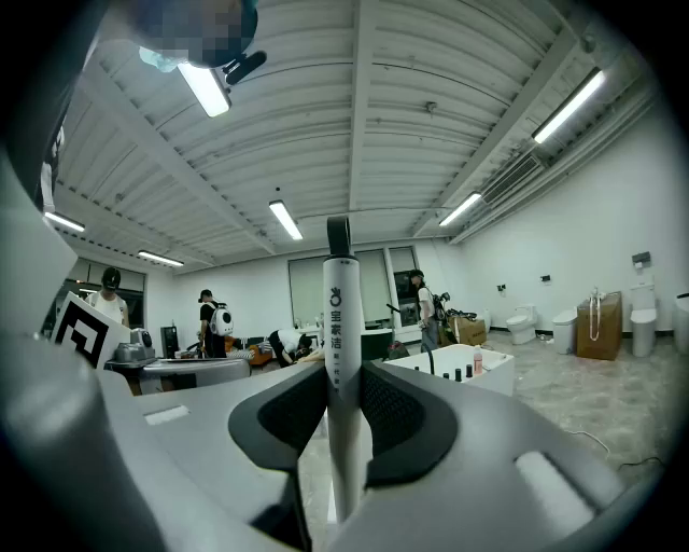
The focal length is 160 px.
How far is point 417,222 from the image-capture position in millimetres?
3500

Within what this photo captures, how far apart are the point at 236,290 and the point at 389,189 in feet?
13.709

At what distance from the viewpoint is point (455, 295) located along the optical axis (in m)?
3.742

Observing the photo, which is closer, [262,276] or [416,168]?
[416,168]

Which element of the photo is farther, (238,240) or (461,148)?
(238,240)

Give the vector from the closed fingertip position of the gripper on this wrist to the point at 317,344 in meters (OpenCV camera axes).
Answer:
(-0.582, 1.319, 3.081)

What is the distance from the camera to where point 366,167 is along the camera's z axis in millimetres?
1845

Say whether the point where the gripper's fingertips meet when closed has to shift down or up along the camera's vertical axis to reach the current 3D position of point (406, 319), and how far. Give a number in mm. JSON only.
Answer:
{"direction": "down", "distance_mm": 1010}

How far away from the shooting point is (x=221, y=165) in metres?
1.341

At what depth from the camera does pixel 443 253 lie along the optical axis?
3.966 metres

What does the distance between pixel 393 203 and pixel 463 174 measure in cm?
123.8

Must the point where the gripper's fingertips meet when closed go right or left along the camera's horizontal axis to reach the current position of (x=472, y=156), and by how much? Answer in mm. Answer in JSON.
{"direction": "right", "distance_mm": 1696}

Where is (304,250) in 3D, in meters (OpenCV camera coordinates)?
(-0.981, -0.639, 3.748)

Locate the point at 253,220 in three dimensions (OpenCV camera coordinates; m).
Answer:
(-1.613, -1.003, 2.546)

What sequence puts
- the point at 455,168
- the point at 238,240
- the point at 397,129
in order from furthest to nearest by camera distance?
the point at 238,240 > the point at 455,168 > the point at 397,129

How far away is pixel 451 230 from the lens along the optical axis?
3810 millimetres

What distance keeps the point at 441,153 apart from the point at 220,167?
2672 mm

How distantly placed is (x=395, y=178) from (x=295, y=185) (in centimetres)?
141.1

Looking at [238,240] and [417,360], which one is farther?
[238,240]

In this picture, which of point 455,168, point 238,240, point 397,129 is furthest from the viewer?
point 238,240

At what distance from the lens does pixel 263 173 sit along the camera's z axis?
5.369 ft

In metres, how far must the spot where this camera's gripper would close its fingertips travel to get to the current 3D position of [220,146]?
2.109

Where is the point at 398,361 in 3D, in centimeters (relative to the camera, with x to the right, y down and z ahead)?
(52.2, 82.4, 145.7)

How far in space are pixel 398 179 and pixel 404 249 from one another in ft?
7.591

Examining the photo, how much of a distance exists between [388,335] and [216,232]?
386.7 cm

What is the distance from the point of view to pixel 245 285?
3.804 meters

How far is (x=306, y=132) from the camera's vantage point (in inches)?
49.28
